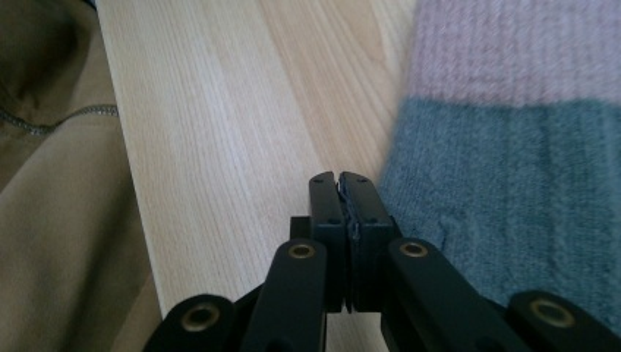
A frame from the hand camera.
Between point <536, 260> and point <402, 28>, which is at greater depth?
Point <402, 28> is deeper.
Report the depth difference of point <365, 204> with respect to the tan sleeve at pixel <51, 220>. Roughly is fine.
My estimate is -0.07 m.
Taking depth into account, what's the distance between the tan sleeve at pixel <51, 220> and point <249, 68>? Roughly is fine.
That's roughly 0.12 m.
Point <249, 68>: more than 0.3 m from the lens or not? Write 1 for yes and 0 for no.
0
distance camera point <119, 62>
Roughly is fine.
Roughly 0.16 m from the viewpoint.
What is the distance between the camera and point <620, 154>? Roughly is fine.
Approximately 0.11 m.
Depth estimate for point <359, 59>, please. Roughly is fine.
The depth is 0.14 m.
